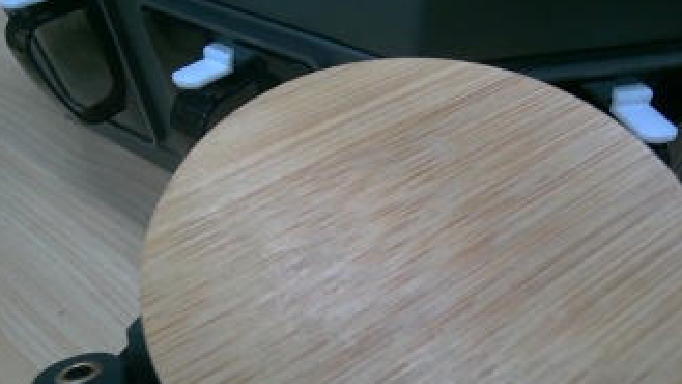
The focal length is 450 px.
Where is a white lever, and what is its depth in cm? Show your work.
Pixel: (645, 123)
Endpoints: (617, 88), (670, 140)
Size in the image = sqrt((670 - 617)^2 + (140 - 88)^2) = 74 px
Real size ≈ 2.2 cm
Distance = focal length * real size / size in the image = 450 * 2.2 / 74 = 13.4 cm
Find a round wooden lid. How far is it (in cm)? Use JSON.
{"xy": [436, 299], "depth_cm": 6.5}
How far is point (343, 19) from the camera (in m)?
0.126
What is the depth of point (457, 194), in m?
0.074
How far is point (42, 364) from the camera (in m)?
0.207
